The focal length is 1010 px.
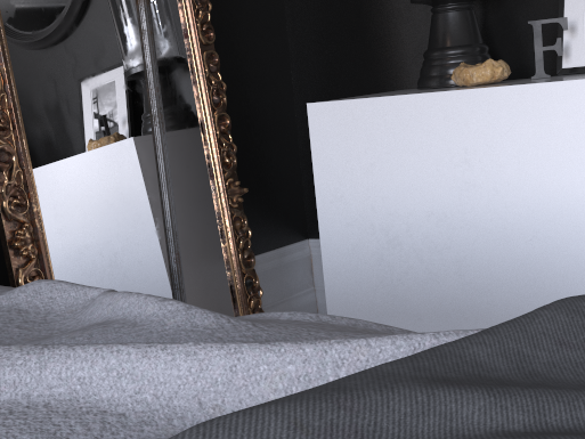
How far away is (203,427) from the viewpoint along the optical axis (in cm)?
65

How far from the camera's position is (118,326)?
1.21m

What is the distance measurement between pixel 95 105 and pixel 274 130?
103cm

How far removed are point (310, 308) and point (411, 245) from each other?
3.51ft

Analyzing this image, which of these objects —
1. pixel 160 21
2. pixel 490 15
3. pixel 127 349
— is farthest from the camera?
pixel 490 15

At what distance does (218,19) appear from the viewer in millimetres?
3623

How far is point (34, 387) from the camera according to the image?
924mm

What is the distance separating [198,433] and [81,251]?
2.31m

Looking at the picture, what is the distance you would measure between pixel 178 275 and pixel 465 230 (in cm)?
88

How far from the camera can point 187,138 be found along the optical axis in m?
3.28

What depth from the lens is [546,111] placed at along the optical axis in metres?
2.69

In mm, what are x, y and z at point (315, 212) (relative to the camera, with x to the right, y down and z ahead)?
(89, -26, 4015)

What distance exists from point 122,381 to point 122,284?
2.10 m

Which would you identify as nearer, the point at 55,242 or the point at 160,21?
the point at 55,242

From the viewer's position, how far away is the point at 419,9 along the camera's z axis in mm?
3594

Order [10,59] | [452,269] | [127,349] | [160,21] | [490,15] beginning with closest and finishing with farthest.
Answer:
[127,349]
[10,59]
[452,269]
[160,21]
[490,15]

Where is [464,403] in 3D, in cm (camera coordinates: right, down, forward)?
(12, 13, 72)

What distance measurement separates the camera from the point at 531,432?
27.6 inches

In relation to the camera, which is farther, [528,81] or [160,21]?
[160,21]

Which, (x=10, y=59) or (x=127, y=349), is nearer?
(x=127, y=349)

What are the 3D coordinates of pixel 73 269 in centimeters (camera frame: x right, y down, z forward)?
(-62, 14, 286)

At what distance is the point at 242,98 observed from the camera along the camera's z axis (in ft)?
12.2

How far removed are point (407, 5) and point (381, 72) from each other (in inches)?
10.2
